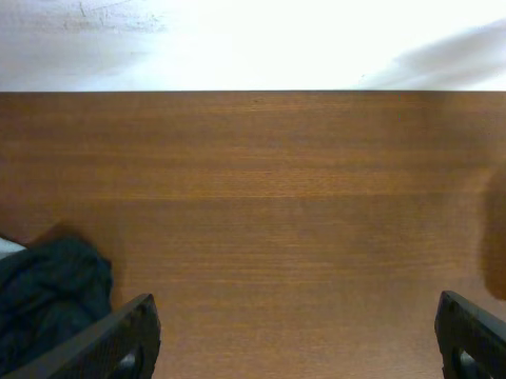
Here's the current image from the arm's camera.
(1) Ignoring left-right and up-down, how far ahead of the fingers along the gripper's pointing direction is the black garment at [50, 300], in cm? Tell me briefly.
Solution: Approx. 20.0 centimetres.
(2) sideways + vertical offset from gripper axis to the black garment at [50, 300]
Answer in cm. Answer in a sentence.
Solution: The gripper should go 26.7 centimetres to the left and 19.2 centimetres down.
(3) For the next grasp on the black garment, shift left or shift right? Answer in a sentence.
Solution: Pretty sure it's left.
